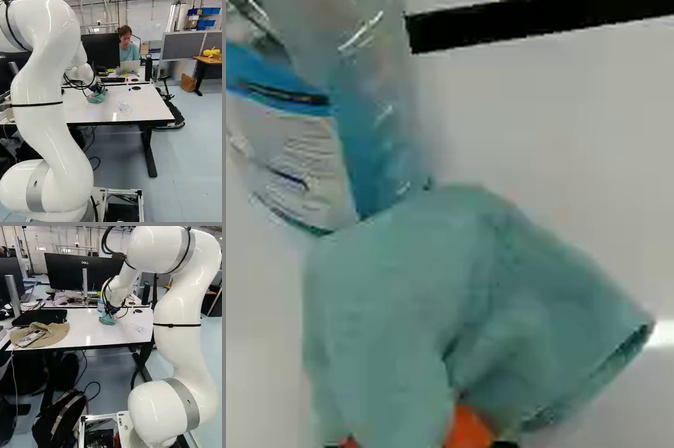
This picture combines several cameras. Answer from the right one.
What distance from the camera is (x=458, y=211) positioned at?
155 mm

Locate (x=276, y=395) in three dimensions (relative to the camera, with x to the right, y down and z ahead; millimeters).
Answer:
(-80, 78, 231)

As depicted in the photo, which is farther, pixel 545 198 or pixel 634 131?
pixel 634 131

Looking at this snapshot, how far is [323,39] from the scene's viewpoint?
182 mm

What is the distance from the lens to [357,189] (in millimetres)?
225

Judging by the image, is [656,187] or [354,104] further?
[656,187]

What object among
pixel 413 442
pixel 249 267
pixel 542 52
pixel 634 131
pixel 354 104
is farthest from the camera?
pixel 542 52

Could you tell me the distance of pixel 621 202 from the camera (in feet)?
0.92

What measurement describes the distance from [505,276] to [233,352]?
154 millimetres

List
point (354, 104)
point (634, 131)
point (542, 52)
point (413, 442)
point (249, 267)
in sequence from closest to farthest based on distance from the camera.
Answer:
1. point (413, 442)
2. point (354, 104)
3. point (249, 267)
4. point (634, 131)
5. point (542, 52)

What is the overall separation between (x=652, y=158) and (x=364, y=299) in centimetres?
20.7

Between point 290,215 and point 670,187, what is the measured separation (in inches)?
7.43

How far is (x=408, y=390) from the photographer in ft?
0.41

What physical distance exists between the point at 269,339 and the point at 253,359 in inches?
0.47

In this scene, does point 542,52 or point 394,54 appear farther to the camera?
point 542,52

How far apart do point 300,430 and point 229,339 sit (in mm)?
60

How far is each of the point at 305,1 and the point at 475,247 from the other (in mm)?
94

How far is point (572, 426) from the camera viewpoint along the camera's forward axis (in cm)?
21.9

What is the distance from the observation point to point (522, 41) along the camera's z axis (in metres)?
0.34

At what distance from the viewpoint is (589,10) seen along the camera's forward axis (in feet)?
1.18

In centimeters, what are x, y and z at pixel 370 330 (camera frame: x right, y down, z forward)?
(-2.0, 2.7, 13.2)

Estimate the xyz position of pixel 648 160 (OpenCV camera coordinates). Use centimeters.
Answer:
(10.0, -3.0, 29.4)

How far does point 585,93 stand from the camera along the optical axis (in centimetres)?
32.0
